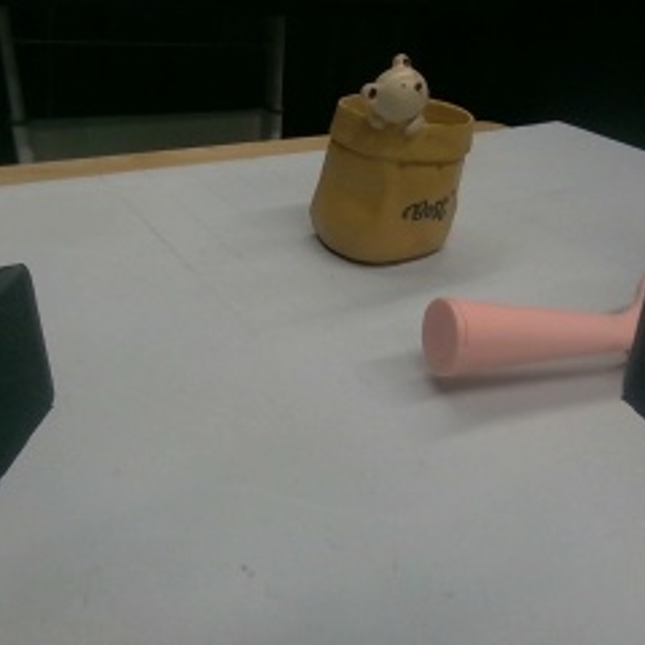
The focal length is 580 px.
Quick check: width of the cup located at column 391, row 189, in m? About 0.075 m
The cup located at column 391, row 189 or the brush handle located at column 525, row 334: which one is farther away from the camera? The cup
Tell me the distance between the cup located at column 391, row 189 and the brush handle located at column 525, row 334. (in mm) About 111 mm
